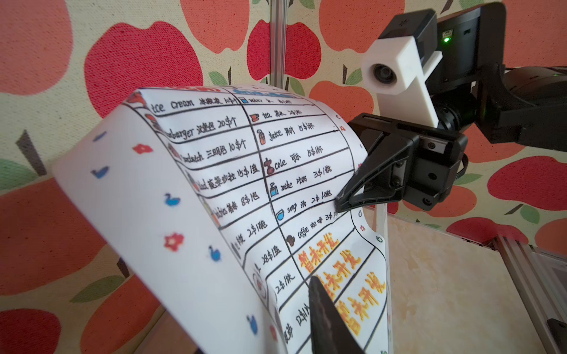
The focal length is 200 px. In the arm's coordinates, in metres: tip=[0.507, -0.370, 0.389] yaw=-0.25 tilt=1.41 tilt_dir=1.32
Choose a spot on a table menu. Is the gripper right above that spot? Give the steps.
Table menu: at (214, 184)
Spot straight below the gripper: (279, 306)
Gap right in the image ≈ -0.034 m
Gap up in the image ≈ 0.033 m
Image right, in the arm's axes = (cos(yaw), sin(yaw)) = (cos(-0.25), sin(-0.25)) = (0.969, -0.247)
Image up, in the arm's axes = (-sin(yaw), cos(yaw)) = (0.247, 0.969)
Move = gap right * image right + gap up * image up = -0.034 * (0.969, -0.247) + 0.033 * (0.247, 0.969) = (-0.025, 0.040) m
Target = tip + move = (0.507, -0.370) + (-0.025, 0.040) = (0.482, -0.330) m
Length of the move = sqrt((-0.025)^2 + 0.040^2) = 0.047 m
Lined up (within 0.02 m)? 0.047 >= 0.02, so no
